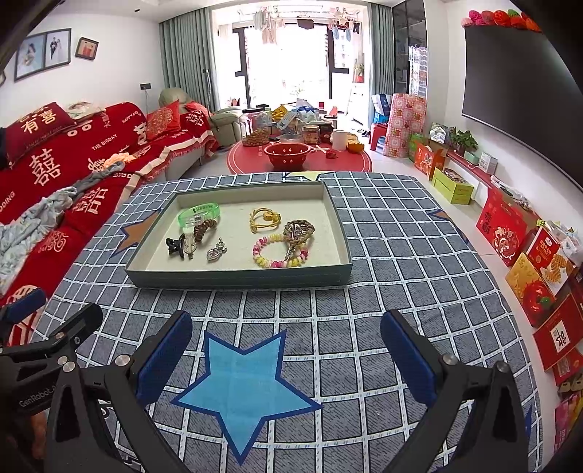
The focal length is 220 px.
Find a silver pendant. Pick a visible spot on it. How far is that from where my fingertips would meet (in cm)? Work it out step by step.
Where the fingertips would meet: pixel (287, 310), depth ~ 12.9 cm
Silver pendant: pixel (213, 253), depth ~ 29.8 cm
Forward = object depth - fingertip depth = 29.8 - 12.9 = 16.9 cm
Right of the fingertips ~ -10.0 cm
Down from the fingertips ~ -2.9 cm
Distance = sqrt(forward**2 + right**2 + down**2) = sqrt(16.9**2 + (-10.0)**2 + (-2.9)**2) = 19.8 cm
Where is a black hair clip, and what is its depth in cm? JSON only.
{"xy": [175, 245], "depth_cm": 29.8}
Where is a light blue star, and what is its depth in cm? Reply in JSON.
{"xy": [241, 388], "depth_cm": 17.2}
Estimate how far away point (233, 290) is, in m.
0.26
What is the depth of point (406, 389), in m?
0.15
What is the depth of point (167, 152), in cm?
135.0
